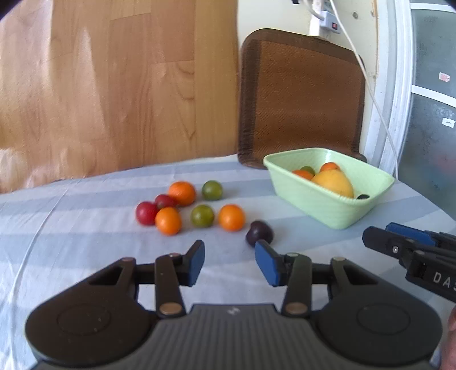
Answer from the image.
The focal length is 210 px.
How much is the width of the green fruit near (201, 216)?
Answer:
Measured across, the green fruit near (201, 216) comes to 0.027 m.
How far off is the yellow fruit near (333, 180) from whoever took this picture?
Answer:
The camera is separated from the yellow fruit near (333, 180) by 0.238 m.
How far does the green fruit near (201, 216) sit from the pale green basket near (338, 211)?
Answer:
The Euclidean distance from the pale green basket near (338, 211) to the green fruit near (201, 216) measures 0.157 m.
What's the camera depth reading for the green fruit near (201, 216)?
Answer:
The depth of the green fruit near (201, 216) is 0.236 m.
